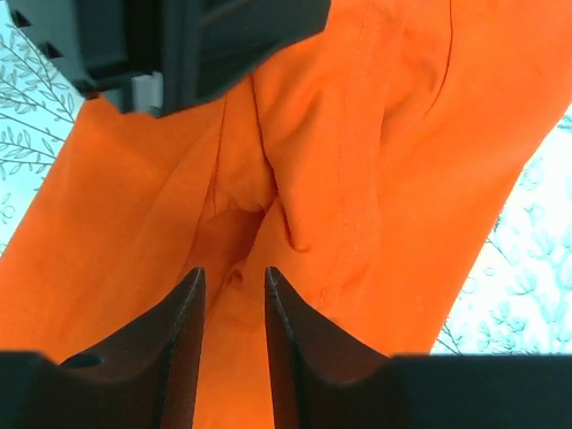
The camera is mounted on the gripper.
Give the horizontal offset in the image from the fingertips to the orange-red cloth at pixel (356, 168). right: 5.5 centimetres
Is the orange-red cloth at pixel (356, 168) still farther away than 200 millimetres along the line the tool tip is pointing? no
